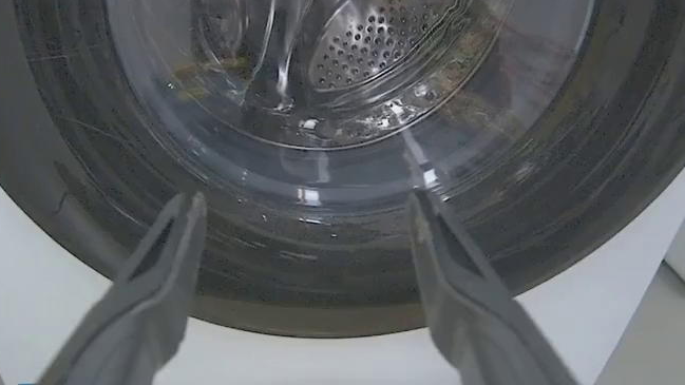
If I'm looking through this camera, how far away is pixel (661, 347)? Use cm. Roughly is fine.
Approx. 74 cm.

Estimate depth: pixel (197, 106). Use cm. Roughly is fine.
Approx. 36 cm.

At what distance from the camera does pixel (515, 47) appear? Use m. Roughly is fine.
Approx. 0.38 m.

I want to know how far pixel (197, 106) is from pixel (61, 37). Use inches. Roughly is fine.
Approx. 4 in.

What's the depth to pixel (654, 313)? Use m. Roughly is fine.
Approx. 0.79 m.

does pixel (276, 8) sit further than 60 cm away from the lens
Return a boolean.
False

